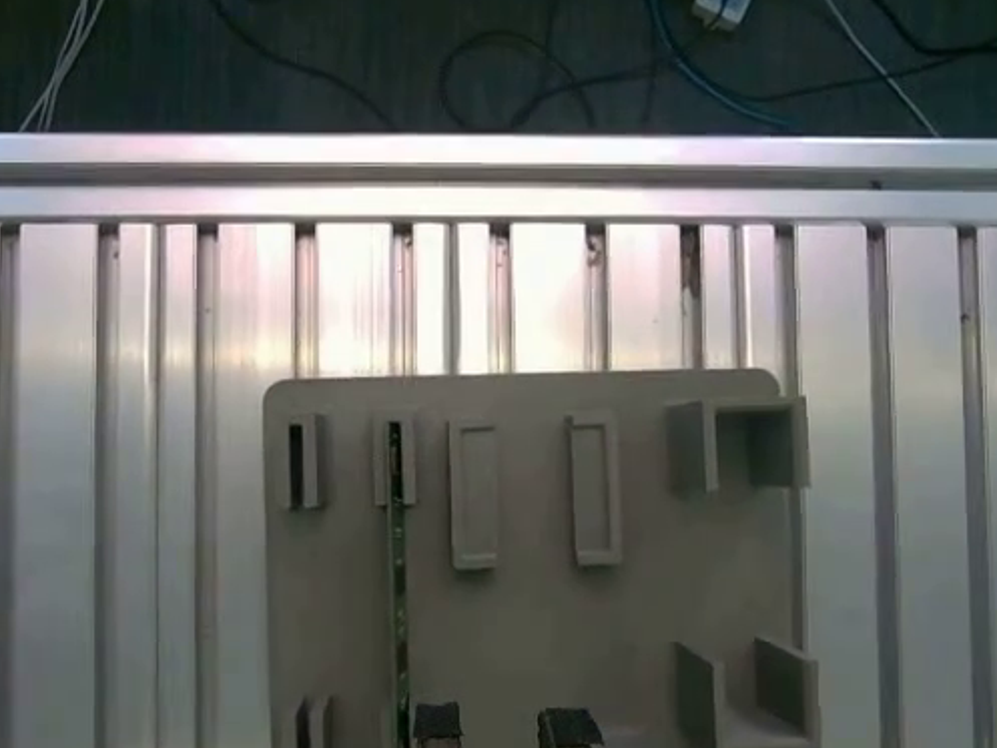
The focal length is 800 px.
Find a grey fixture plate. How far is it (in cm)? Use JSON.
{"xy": [594, 542], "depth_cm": 30.6}
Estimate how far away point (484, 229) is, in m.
0.328
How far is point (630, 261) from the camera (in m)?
0.328
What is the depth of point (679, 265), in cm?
32.9
